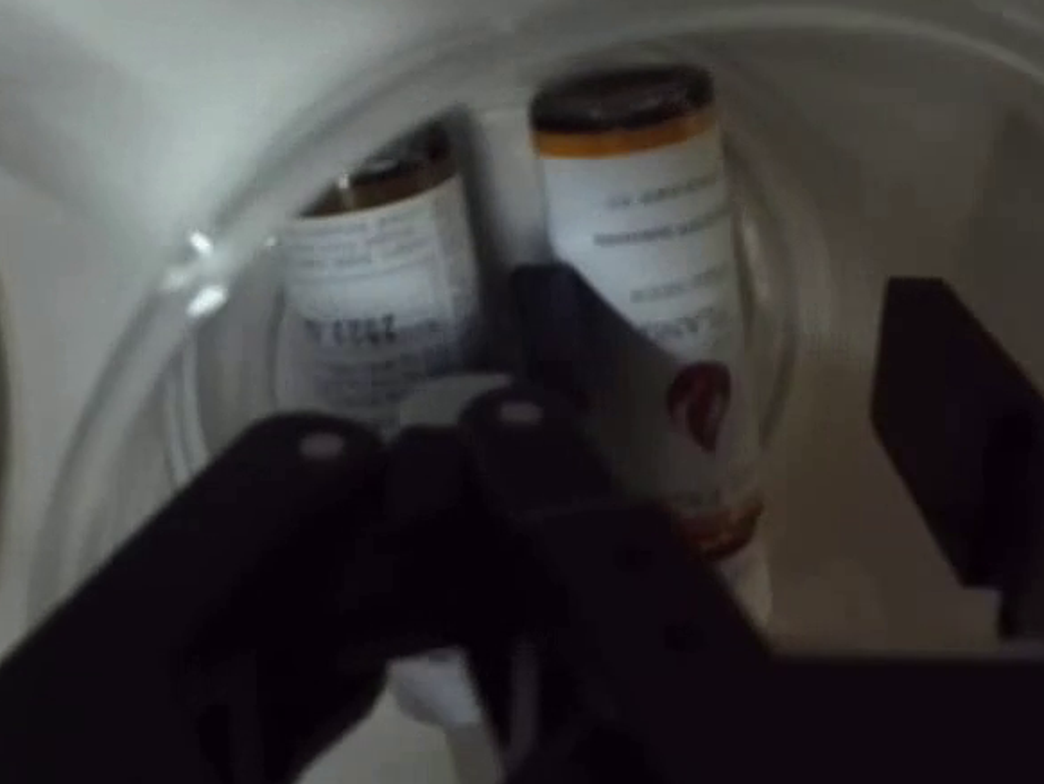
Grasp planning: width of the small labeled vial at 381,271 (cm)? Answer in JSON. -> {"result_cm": 2.4}
